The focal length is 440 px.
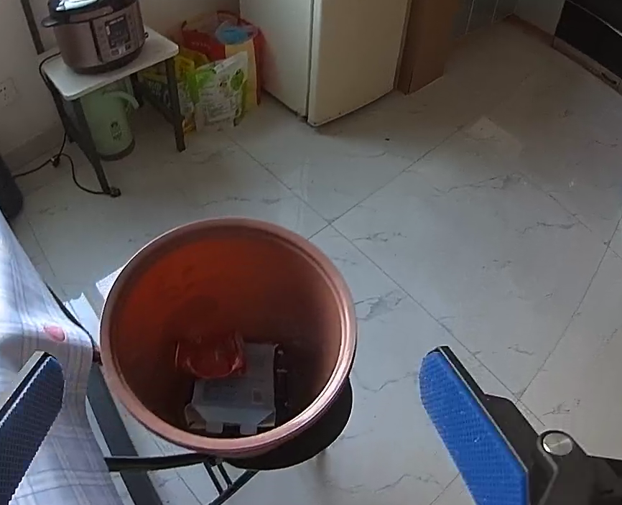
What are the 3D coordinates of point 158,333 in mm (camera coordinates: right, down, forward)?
(-187, 103, 520)

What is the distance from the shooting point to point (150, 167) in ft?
4.912

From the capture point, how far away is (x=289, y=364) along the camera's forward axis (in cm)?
64.1

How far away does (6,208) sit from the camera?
1259 millimetres

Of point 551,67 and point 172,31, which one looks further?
point 551,67

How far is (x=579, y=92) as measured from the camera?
2.112 metres

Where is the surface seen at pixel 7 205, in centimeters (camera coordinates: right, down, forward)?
(-103.6, -15.1, 125.6)

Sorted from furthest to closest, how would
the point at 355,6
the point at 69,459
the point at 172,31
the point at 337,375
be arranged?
the point at 172,31, the point at 355,6, the point at 337,375, the point at 69,459

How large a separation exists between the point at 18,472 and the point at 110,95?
1494 mm

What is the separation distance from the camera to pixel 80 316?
1.142 meters

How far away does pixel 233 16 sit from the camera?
5.284 feet

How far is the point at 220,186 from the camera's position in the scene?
4.816ft

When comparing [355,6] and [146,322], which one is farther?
[355,6]

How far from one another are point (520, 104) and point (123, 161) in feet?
6.052

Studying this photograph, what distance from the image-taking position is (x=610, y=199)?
5.322ft

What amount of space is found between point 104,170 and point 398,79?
1291 millimetres

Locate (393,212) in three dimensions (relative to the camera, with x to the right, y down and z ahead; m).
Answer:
(0.277, -0.131, 1.464)

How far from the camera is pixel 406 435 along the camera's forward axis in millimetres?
1043

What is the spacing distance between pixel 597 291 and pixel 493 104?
101.9cm

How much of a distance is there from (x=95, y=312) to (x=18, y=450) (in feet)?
4.006

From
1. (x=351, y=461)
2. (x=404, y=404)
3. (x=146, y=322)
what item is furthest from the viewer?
(x=404, y=404)

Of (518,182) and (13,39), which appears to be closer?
(13,39)

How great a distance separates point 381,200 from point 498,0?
1.900m
